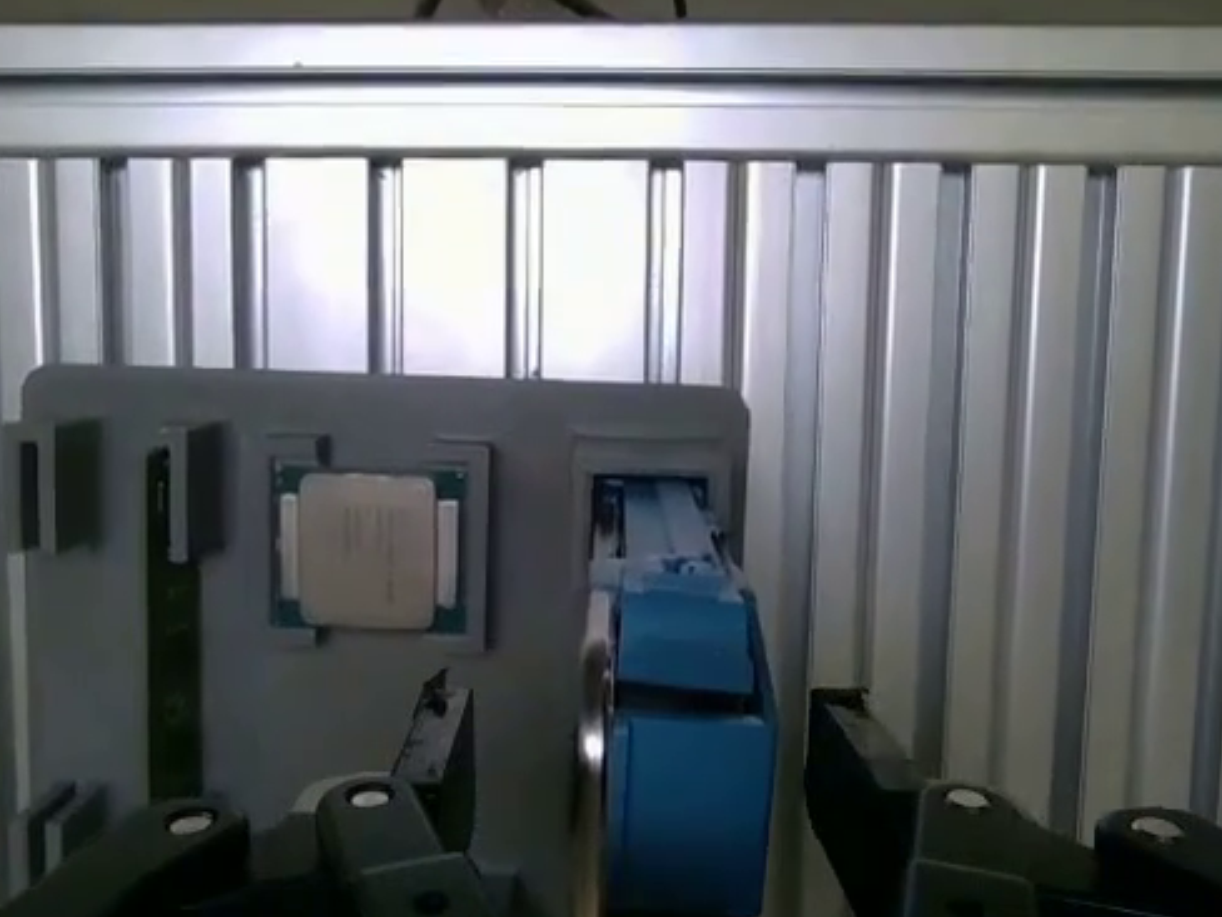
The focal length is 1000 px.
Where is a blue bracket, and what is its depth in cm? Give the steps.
Position in the image: (694, 695)
Endpoints: (616, 702), (771, 694)
Size in the image = √((771 - 616)² + (702 - 694)²) = 155 px
Actual size ≈ 2.1 cm
Depth = focal length · actual size / size in the image = 1000 · 2.1 / 155 = 13.5 cm
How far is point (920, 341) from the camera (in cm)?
28.0
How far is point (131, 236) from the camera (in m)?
0.285
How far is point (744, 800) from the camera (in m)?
0.128
